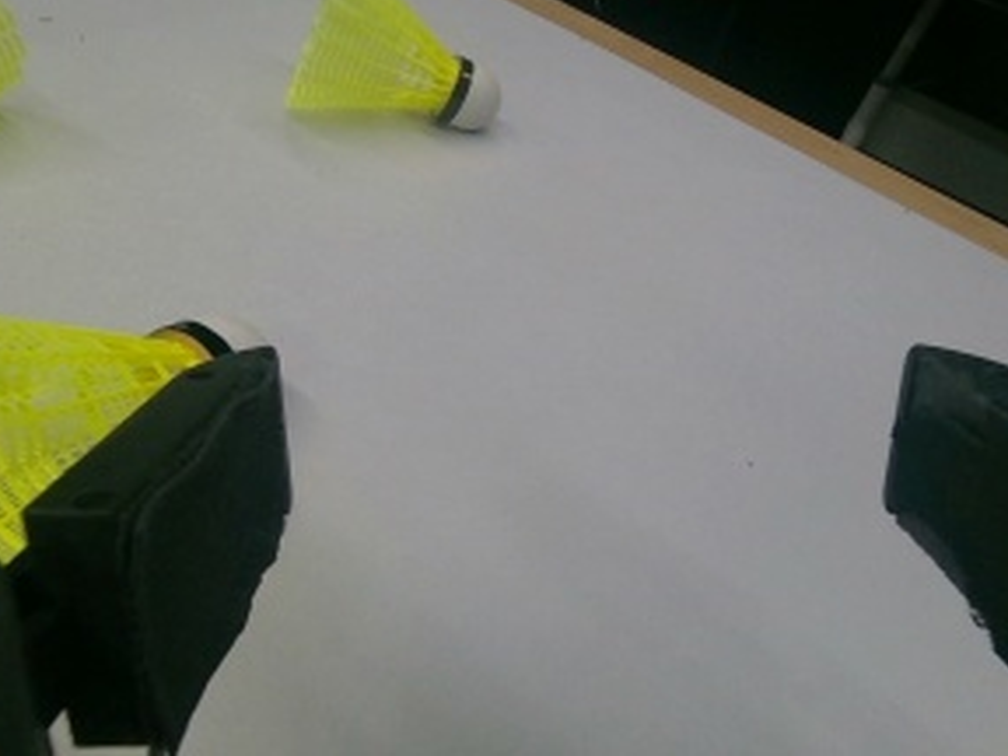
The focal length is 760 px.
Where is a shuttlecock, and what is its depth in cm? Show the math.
Position in the image: (379, 64)
Opposite edges: (317, 22), (497, 88)
Span in pixels = √((497 - 317)² + (88 - 22)²) = 192 px
Actual span ≈ 7.3 cm
Depth = focal length × actual span / span in pixels = 760 × 7.3 / 192 = 28.9 cm
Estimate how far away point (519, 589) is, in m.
0.169
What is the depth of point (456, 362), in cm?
21.8
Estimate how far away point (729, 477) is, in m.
0.210
